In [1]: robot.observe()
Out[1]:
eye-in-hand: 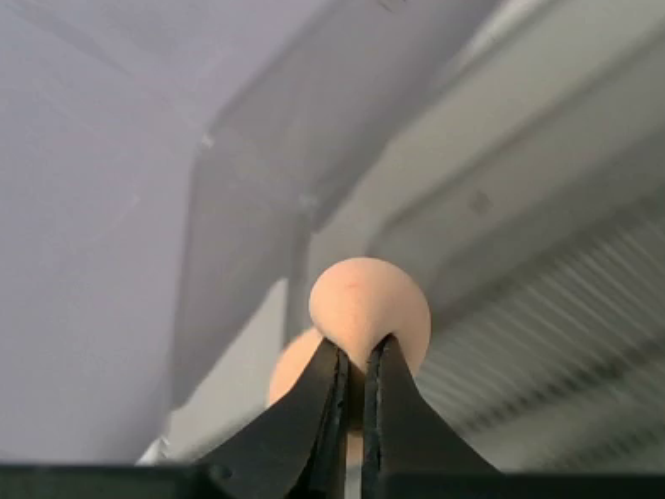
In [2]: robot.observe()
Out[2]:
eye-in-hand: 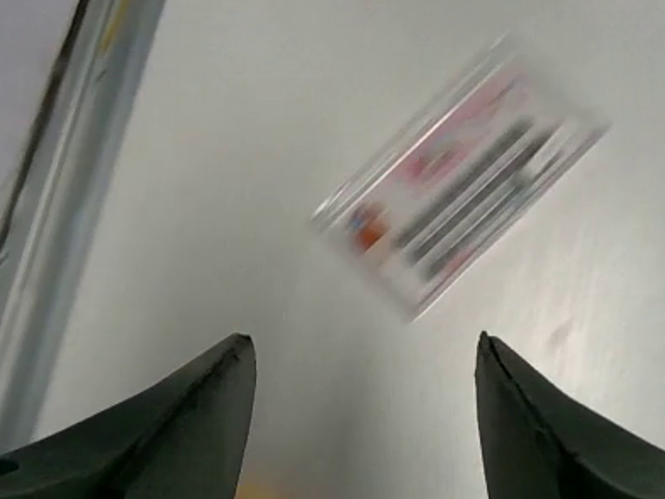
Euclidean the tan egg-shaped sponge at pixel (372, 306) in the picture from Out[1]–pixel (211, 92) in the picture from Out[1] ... 417 mm
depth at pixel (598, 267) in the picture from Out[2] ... 276 mm
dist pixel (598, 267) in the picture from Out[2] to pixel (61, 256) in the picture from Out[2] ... 234 mm
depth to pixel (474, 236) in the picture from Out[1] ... 355 mm
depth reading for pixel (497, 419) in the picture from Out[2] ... 120 mm
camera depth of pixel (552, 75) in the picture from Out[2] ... 293 mm
